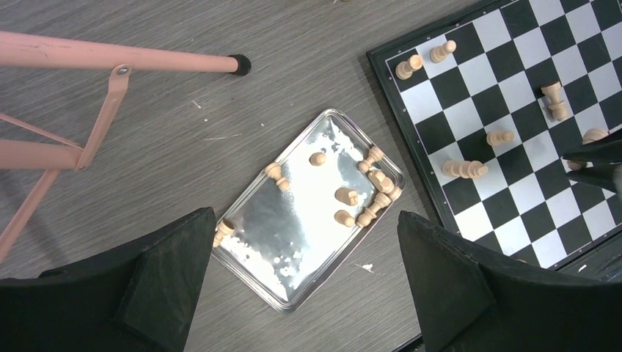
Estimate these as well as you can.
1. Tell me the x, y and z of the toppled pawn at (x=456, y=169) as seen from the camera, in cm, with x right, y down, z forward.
(14.4, -0.8, 31.2)
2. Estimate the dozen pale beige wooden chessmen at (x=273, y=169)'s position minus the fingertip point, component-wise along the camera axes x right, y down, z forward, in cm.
(-3.4, -2.6, 16.1)
